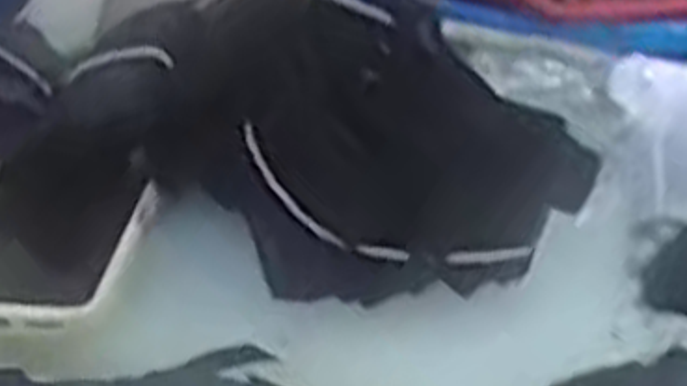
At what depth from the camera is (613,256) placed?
2.133 feet

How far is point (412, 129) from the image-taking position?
0.60 metres

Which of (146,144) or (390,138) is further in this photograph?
(146,144)

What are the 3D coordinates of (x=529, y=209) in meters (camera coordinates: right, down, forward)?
(0.076, 0.007, 0.611)

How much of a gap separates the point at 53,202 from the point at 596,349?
0.822 ft

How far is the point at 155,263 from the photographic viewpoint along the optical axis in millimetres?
632

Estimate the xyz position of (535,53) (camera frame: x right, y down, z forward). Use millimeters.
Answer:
(93, -68, 723)

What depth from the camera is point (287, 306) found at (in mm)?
605

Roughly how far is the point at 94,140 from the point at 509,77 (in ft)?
0.65

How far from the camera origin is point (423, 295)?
620 mm

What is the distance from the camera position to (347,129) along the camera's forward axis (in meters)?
0.60

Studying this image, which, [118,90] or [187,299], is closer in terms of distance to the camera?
[187,299]

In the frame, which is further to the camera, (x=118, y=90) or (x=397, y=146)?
(x=118, y=90)

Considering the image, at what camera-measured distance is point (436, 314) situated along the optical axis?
625 mm

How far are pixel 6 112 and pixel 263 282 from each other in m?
0.16

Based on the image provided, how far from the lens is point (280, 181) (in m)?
0.61

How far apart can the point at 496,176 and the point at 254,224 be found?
0.346 ft

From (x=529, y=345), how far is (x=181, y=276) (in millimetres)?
154

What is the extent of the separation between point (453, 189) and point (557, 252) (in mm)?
66

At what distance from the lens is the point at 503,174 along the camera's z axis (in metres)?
0.60

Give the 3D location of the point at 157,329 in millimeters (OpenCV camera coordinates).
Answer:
(-75, 55, 596)
